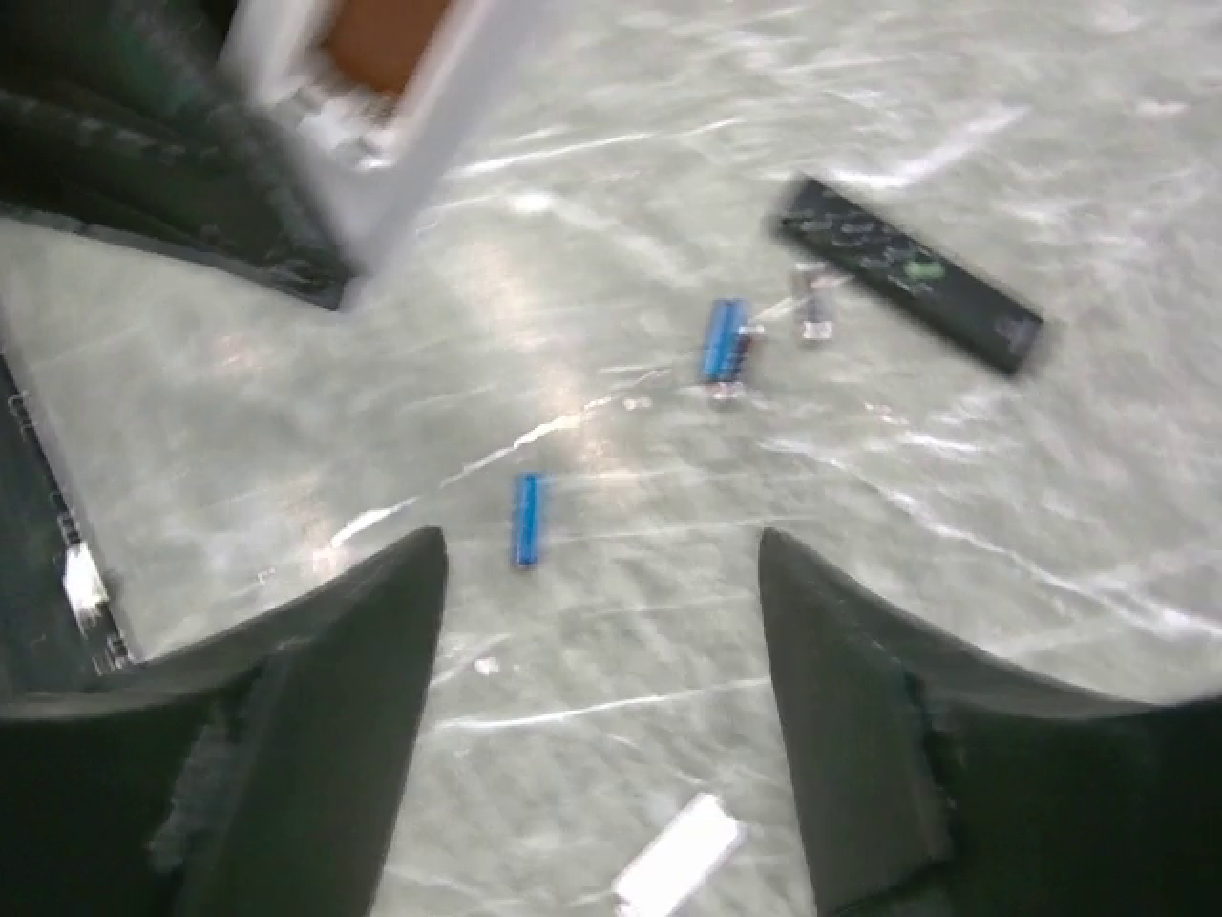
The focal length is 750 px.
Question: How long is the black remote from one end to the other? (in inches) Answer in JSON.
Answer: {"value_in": 5.8}

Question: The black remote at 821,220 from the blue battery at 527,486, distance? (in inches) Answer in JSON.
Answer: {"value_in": 8.0}

